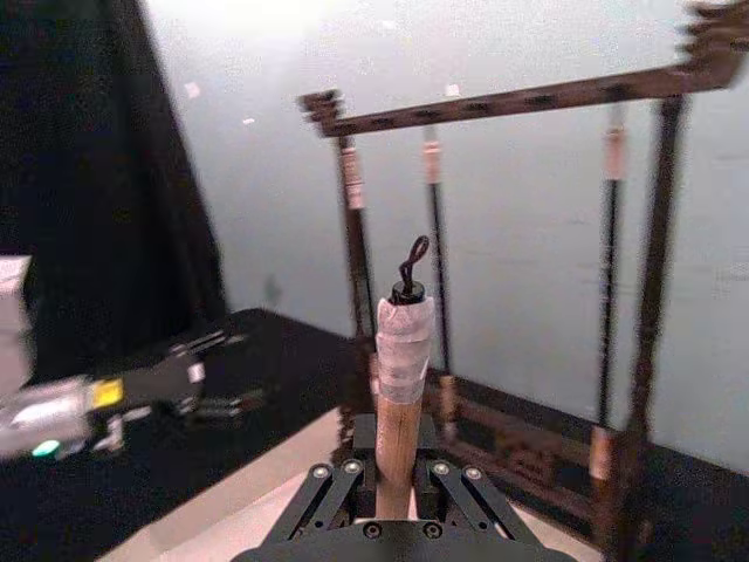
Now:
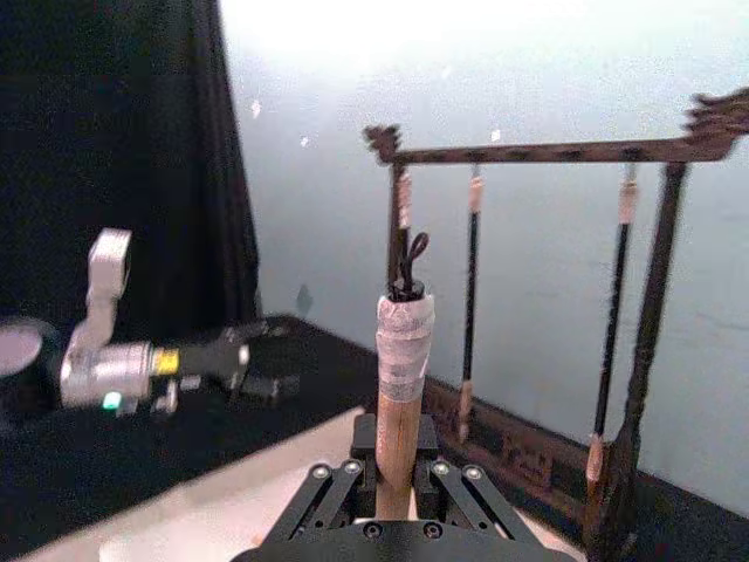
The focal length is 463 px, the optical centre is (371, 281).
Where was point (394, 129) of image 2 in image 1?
[332, 95]
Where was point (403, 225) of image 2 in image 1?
[357, 205]
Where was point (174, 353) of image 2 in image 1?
[116, 383]
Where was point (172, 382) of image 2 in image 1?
[115, 417]
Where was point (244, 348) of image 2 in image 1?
[196, 366]
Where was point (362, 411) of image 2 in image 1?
[340, 413]
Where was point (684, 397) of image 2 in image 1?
[685, 360]
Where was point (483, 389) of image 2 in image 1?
[469, 369]
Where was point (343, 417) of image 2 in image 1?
[321, 423]
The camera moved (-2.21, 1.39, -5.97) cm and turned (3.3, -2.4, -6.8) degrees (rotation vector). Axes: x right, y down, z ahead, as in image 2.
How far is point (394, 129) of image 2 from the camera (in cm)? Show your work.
Same point in image 1: (332, 95)
Lens distortion: small
With the camera's turn undone = (332, 95) rotated by (-3.3, 2.4, 6.8) degrees = (372, 123)
Disparity in x = 372 - 394 = -22 px
Pixels from centre = 372 - 371 = 1 px
Depth = (focal length * move right - pixels from centre * move ahead) / disparity = (463 * (-2.21) - 1 * (-5.97)) / (-22) = (-1023.23 - (-5.97)) / (-22) = -1017.26 / (-22) = 46.2 cm
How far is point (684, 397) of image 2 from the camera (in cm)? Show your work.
Same point in image 1: (685, 360)
Lens distortion: small
With the camera's turn undone = (685, 360) rotated by (-3.3, 2.4, 6.8) degrees = (705, 430)
Disparity in y = 430 - 397 = 33 px
Pixels from centre = 430 - 281 = 149 px
Depth = (focal length * move down - pixels from centre * move ahead) / disparity = (463 * 1.39 - 149 * (-5.97)) / 33 = (643.57 - (-889.53)) / 33 = 1533.1 / 33 = 46.5 cm
